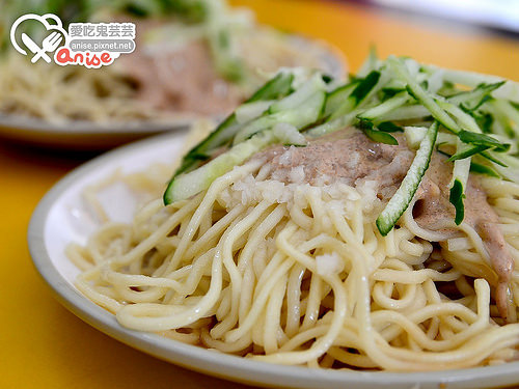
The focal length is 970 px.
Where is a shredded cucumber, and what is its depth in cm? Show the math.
Location: (408, 183)
Edges: (382, 234), (437, 121)
Size in pixels = √((437 - 382)² + (234 - 121)²) = 126 px
Actual size ≈ 4.4 cm
Depth = focal length · actual size / size in pixels = 970 · 4.4 / 126 = 33.9 cm
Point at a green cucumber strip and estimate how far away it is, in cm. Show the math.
Location: (227, 163)
Edges: (163, 197), (295, 129)
Size in pixels = √((295 - 163)² + (197 - 129)²) = 148 px
Actual size ≈ 5.6 cm
Depth = focal length · actual size / size in pixels = 970 · 5.6 / 148 = 36.7 cm
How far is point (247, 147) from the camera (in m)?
0.372
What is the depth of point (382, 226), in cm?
33.4
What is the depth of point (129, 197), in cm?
44.1
